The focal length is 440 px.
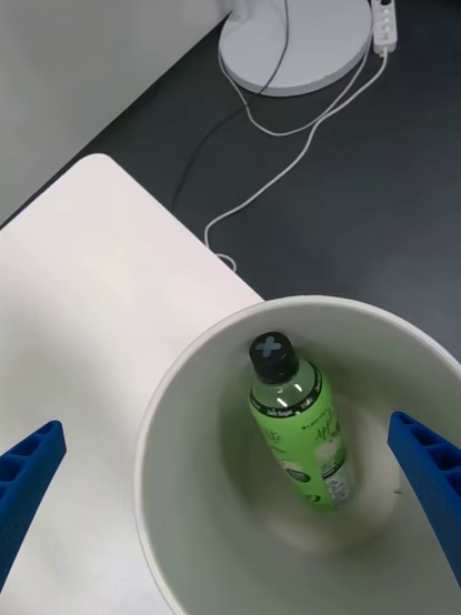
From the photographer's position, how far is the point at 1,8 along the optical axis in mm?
1188

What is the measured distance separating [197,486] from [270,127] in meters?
1.438

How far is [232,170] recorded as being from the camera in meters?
1.503

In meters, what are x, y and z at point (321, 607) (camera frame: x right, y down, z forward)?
(0.061, 0.200, 0.289)

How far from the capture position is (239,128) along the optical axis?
1564 millimetres

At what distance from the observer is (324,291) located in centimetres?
127.5

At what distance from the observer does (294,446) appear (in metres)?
0.318

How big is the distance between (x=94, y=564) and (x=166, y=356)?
23.9 cm

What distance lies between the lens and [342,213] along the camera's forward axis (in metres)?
1.348

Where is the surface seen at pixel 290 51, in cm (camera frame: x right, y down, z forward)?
(22.0, -94.0, 157.8)

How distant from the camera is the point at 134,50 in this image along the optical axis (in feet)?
5.164

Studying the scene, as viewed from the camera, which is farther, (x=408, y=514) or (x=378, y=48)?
(x=378, y=48)

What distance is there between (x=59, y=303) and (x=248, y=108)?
1.264 metres

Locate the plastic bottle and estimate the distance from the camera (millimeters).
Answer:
(296, 421), 307 millimeters

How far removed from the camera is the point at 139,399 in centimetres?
52.5

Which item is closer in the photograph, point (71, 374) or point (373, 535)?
point (373, 535)

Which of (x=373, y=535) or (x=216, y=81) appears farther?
(x=216, y=81)

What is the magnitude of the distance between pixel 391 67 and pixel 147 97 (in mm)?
926
